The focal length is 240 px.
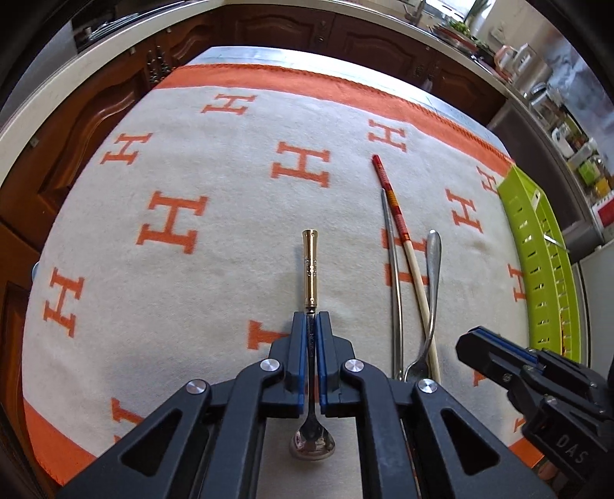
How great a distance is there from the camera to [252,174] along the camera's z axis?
167mm

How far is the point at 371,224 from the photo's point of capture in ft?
0.56

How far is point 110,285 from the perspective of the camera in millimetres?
116

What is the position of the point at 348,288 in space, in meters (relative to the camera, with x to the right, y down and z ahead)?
(0.027, 0.018, 0.147)

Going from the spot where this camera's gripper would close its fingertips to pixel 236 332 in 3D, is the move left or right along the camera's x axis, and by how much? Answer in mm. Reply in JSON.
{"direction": "left", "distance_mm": 39}

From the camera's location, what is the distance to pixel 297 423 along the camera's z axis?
11.1 centimetres

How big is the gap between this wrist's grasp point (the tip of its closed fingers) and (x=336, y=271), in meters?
0.04

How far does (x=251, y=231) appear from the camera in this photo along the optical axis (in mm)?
149

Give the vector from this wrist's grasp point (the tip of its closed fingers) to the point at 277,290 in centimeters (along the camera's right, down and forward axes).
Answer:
(-1.7, -1.7, 0.8)

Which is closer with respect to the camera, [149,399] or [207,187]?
[149,399]

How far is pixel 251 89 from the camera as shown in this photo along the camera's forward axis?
0.707 ft

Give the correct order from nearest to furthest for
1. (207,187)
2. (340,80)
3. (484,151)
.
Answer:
(207,187) → (340,80) → (484,151)

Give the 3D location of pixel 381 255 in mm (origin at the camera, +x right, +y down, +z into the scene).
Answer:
(53, -4, 161)

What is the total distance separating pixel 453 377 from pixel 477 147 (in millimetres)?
360

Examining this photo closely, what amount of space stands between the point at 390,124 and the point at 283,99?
0.13 meters

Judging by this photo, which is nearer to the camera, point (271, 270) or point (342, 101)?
point (271, 270)

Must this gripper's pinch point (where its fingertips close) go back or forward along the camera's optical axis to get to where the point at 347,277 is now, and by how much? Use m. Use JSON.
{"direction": "forward", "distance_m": 0.019}

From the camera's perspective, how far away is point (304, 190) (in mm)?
170

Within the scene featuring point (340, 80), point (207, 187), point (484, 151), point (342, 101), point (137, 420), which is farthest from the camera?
point (484, 151)

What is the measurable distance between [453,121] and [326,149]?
1.017 feet

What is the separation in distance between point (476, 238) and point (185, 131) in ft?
0.98

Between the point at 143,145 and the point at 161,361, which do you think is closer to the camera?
the point at 161,361

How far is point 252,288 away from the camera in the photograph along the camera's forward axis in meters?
0.14

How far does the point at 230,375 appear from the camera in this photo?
115 mm

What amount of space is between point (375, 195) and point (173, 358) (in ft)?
0.61

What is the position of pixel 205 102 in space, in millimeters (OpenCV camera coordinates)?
(-108, -170, 195)

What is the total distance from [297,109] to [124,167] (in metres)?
0.18
